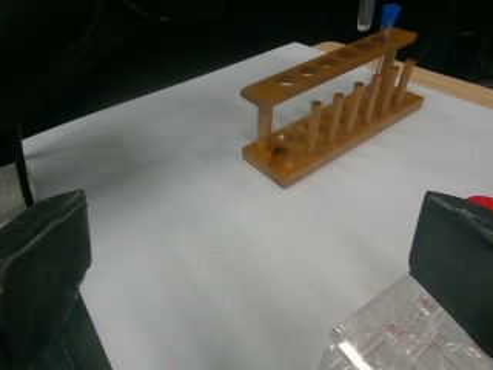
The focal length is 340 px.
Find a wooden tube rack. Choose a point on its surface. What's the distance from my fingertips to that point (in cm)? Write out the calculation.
Where the fingertips would meet: at (241, 204), depth: about 11.2 cm
Wooden tube rack: at (287, 153), depth: about 35.3 cm
Forward = object depth - fingertip depth = 35.3 - 11.2 = 24.1 cm
Right of the fingertips: about 6.7 cm
Down from the fingertips: about -3.9 cm
Straight-line distance = sqrt(forward^2 + right^2 + down^2) = sqrt(24.1^2 + 6.7^2 + (-3.9)^2) = 25.3 cm
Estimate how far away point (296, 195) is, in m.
0.327
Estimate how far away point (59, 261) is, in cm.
7.1
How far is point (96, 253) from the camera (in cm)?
29.3
